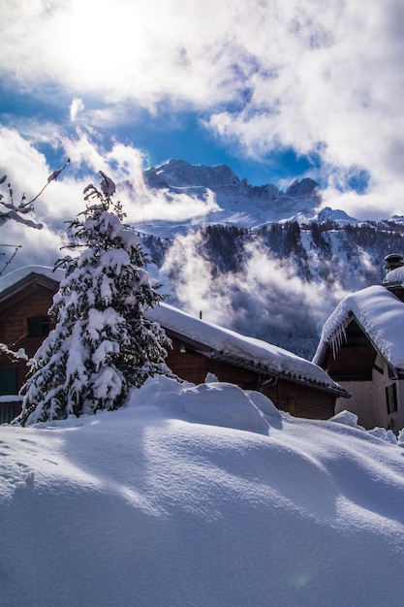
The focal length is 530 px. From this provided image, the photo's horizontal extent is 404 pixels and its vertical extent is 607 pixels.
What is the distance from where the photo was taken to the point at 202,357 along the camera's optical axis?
606 inches

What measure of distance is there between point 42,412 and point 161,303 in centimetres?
716

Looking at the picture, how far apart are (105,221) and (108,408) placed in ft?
12.5

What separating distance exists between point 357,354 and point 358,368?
1.14 meters

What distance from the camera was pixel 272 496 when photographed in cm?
363

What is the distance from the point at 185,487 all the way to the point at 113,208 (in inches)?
347

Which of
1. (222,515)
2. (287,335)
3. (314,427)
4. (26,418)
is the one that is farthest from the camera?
(287,335)

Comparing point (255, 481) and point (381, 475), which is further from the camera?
point (381, 475)

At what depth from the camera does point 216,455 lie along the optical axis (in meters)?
4.01

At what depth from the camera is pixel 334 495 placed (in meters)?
4.13

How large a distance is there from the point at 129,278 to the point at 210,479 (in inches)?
295

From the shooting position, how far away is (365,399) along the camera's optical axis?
21828mm

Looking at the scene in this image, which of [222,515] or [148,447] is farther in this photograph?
[148,447]

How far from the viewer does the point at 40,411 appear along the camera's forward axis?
9.99 metres

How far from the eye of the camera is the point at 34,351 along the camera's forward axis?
17.3m

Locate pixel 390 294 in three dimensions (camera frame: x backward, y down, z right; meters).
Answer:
(-20.14, -0.35, 7.14)

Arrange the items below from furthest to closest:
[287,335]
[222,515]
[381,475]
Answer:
[287,335] → [381,475] → [222,515]

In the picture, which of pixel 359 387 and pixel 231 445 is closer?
pixel 231 445

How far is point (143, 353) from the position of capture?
11.0 metres

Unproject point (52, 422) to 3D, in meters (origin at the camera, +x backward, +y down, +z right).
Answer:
(-6.26, 1.39, -1.75)

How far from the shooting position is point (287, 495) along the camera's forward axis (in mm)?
3725

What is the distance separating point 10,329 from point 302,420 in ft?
44.8

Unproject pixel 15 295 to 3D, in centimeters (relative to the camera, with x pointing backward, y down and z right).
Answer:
(-1773, -27, -619)
